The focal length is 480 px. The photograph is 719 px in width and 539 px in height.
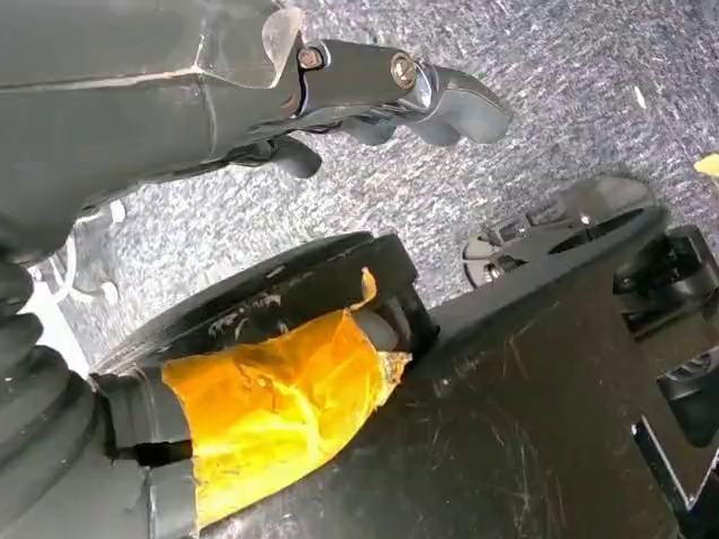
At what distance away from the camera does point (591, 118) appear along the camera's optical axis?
1.020 ft

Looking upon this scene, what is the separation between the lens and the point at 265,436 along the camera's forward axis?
78 mm

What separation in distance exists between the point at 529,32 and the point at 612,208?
13.0 cm

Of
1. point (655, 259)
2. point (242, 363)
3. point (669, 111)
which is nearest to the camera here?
point (242, 363)

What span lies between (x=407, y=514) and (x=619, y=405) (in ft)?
0.195

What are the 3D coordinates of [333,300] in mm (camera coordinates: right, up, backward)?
(-5, -6, -94)

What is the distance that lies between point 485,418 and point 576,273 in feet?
0.152

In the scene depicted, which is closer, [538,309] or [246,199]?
[538,309]

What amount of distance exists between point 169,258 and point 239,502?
51.4 centimetres

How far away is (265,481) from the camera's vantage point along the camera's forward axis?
7.8 centimetres

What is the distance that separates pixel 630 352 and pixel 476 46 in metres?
0.285

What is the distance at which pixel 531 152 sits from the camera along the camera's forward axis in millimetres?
337

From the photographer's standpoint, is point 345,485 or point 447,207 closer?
point 345,485

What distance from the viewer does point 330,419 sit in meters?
0.082

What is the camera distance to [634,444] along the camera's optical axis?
10.9 cm

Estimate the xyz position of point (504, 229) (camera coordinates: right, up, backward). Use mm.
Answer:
(109, 30, -357)

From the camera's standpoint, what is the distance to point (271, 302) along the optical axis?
0.088 meters

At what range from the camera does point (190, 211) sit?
0.516 metres

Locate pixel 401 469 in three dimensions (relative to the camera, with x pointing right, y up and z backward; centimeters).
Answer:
(0.8, -3.7, -8.7)

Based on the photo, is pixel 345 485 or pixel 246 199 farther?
pixel 246 199

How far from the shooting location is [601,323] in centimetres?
11.6

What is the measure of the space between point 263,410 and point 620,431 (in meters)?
0.083

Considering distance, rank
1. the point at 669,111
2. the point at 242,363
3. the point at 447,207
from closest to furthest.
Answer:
the point at 242,363 → the point at 669,111 → the point at 447,207
